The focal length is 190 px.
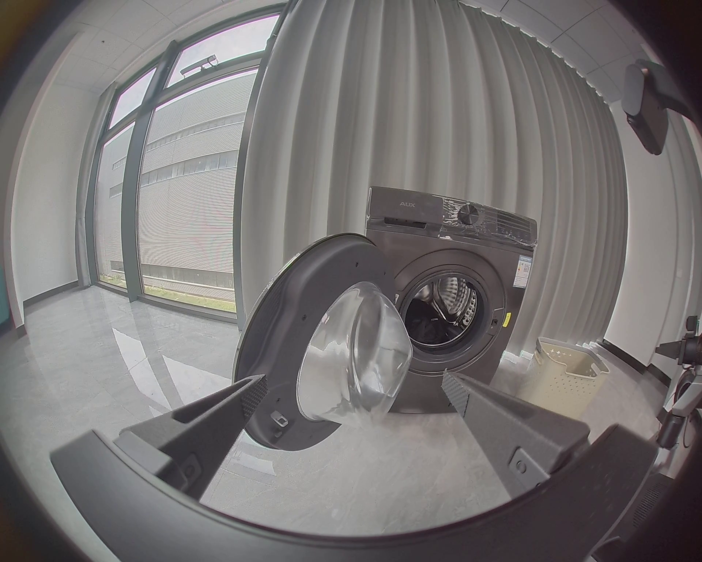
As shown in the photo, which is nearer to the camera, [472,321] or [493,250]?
[493,250]

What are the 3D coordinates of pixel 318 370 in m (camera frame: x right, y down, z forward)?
(-0.045, 0.127, 0.253)

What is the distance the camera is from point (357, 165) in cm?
84.3

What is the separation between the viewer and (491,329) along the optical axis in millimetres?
568

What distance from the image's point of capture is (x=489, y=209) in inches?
18.82

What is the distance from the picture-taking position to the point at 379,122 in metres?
0.770

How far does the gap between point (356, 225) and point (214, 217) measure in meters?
1.046

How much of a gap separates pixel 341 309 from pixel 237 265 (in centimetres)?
102.5

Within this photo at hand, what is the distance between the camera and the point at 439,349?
650 mm

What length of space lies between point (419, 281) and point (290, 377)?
0.453 meters

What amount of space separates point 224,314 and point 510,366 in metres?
2.113

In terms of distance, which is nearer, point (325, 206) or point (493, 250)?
point (493, 250)

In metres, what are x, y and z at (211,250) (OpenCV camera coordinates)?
(-1.041, -0.226, 1.231)

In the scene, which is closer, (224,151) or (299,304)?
(299,304)

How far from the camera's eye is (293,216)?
0.896 metres

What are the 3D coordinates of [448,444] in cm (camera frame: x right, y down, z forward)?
(37.5, 62.3, 52.9)

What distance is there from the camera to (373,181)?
2.787 feet

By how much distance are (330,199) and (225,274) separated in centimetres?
101.2

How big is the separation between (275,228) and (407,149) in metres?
0.789

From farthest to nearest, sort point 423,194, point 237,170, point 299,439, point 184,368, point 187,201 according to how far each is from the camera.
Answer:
point 187,201 → point 237,170 → point 184,368 → point 423,194 → point 299,439

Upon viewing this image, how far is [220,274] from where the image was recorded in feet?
4.227

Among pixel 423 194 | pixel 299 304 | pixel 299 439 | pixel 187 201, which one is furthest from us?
pixel 187 201

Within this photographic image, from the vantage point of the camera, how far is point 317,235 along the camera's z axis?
0.933 meters
